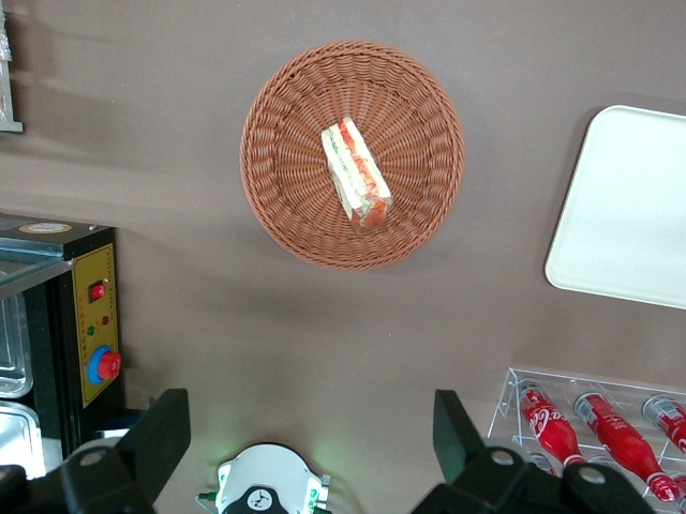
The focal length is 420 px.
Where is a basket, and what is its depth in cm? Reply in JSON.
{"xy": [370, 82], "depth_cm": 55.5}
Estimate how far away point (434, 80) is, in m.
0.515
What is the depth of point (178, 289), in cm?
66.4
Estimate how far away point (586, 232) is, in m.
0.607
